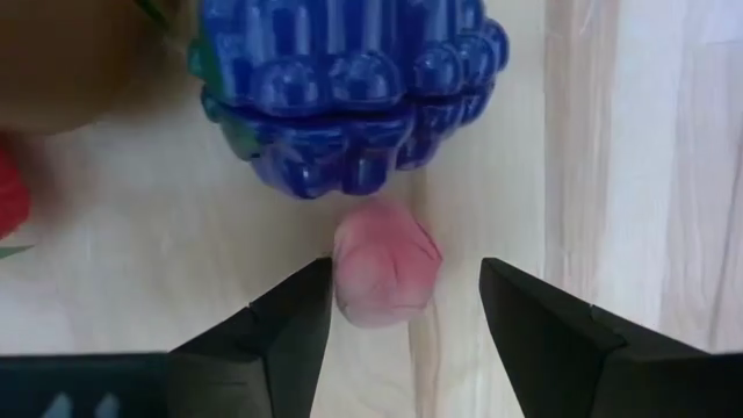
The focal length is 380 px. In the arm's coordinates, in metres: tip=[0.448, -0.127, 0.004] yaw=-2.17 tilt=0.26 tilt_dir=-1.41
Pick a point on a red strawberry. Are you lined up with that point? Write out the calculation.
Red strawberry: pixel (14, 192)
Spot straight below the gripper: (409, 277)
Gap right in the image ≈ -0.090 m
Gap up in the image ≈ 0.028 m
Image right, in the arm's axes = (cos(yaw), sin(yaw)) = (cos(-2.17), sin(-2.17)) = (-0.564, -0.826)
Image up, in the arm's axes = (-sin(yaw), cos(yaw)) = (0.826, -0.564)
Move = gap right · image right + gap up · image up = -0.090 · (-0.564, -0.826) + 0.028 · (0.826, -0.564) = (0.074, 0.059) m
New position = tip + move = (0.448, -0.127) + (0.074, 0.059) = (0.522, -0.068) m
Distance to move = √(0.074² + 0.059²) = 0.095 m
Lined up (within 0.02 m)? 0.095 ≥ 0.02, so no
